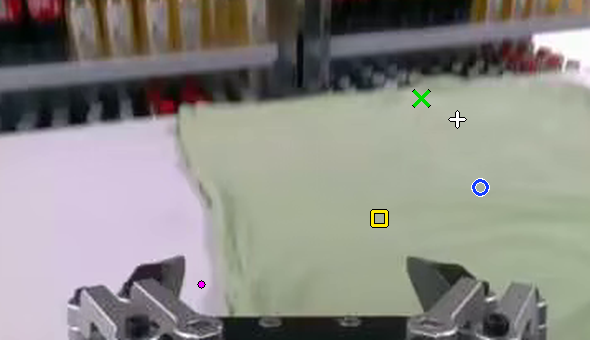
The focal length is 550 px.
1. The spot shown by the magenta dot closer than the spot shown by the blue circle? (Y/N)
Y.
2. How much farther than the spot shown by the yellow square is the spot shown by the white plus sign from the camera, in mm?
142
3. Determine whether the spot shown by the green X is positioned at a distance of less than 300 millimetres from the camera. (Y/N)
N.
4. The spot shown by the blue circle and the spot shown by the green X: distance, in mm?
176
